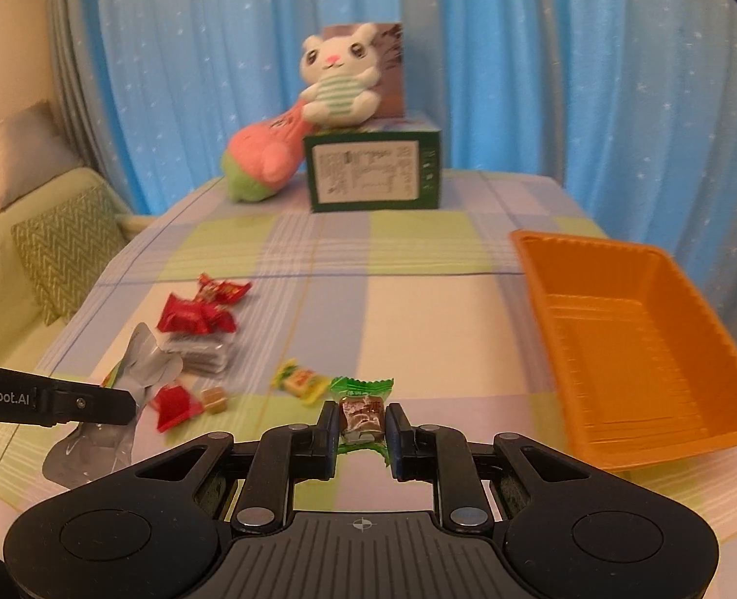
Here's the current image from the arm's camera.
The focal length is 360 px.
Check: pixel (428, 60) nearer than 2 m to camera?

yes

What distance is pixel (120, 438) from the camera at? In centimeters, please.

around 14.5 cm

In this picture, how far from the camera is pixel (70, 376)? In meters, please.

around 0.314 m

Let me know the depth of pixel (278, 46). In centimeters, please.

around 76.9 cm

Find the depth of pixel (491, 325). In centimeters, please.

around 35.3 cm

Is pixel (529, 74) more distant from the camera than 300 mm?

yes

